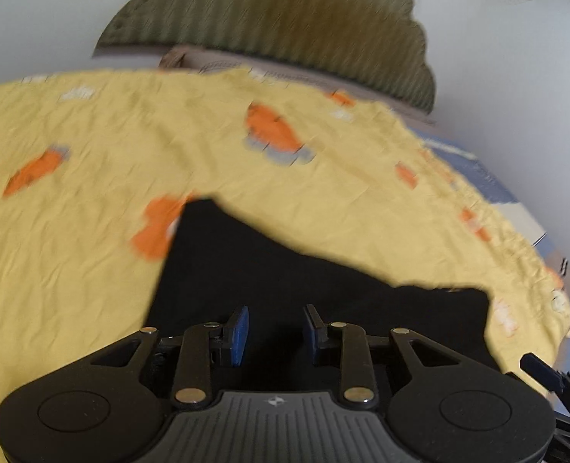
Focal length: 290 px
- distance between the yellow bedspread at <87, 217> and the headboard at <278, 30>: 1.28 m
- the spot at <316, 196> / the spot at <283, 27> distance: 1.17 m
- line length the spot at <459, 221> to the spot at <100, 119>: 0.62 m
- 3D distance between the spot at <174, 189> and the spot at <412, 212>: 0.33 m
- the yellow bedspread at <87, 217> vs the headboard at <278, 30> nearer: The yellow bedspread
